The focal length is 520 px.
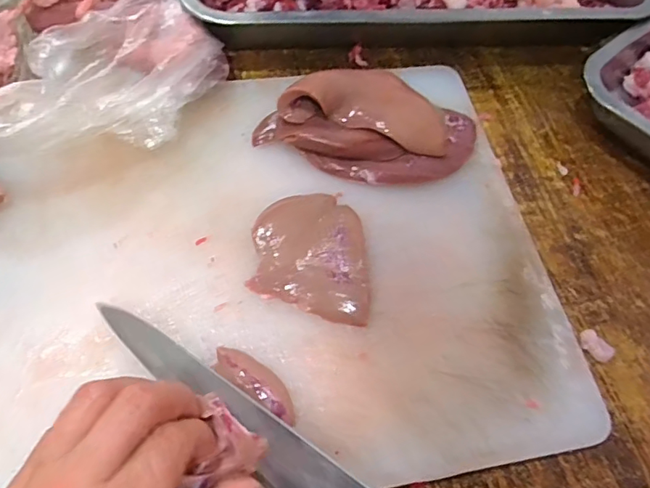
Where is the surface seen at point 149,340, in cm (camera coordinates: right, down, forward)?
(-9.5, 5.2, 28.1)

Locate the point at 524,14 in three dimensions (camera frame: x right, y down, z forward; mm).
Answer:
(160, -184, 419)

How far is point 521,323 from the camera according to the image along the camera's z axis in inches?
12.23

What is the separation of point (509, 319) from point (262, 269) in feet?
0.496

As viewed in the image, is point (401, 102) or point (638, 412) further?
point (401, 102)

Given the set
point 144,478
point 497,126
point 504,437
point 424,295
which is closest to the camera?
point 144,478

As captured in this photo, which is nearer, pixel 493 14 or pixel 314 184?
pixel 314 184

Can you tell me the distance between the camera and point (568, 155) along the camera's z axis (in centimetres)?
39.6

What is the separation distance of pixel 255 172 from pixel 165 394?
173mm

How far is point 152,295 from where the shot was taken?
30.1cm

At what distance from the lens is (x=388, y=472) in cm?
26.4

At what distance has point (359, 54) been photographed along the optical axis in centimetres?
42.9

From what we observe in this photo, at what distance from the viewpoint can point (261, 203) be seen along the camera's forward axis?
0.344 m

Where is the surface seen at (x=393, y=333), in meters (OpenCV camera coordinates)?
(0.040, 0.052, 0.302)

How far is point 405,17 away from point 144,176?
234 millimetres

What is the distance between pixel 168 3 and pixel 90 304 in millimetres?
236

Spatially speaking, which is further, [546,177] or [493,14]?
[493,14]

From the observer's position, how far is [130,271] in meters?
0.307

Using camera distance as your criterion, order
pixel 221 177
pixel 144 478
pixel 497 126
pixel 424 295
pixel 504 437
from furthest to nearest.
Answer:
pixel 497 126 → pixel 221 177 → pixel 424 295 → pixel 504 437 → pixel 144 478

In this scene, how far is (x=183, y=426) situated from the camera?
0.227 m

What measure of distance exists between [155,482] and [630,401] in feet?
0.870

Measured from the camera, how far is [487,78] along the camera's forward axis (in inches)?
17.03

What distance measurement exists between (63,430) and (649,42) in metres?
0.499
